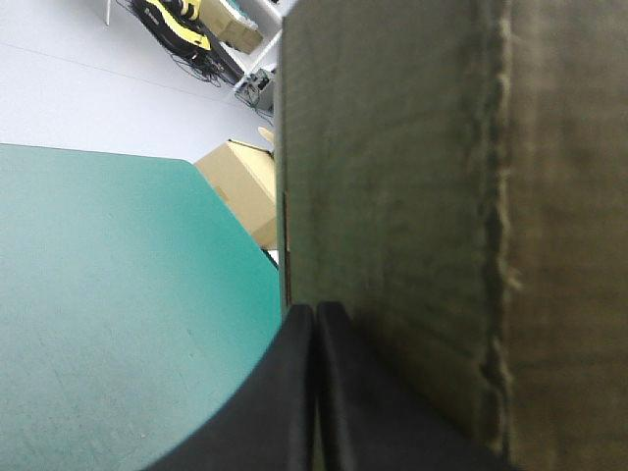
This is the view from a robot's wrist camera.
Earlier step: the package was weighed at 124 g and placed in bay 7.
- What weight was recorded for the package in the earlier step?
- 124 g
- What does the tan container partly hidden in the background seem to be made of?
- It seems to be made of cardboard.
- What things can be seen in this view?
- A green surface, a large brownish panel-like object, cardboard boxes, dark gripper fingers, a pale floor, and some black and yellow equipment with cables
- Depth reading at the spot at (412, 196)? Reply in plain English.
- Around 85 mm.
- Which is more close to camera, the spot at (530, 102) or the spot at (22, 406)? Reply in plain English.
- I'd say the spot at (530, 102).
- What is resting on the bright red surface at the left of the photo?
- The surface at the left is green, not red.
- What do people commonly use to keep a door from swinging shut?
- A doorstop
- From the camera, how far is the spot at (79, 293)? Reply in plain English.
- Roughly 529 mm from the viewpoint.
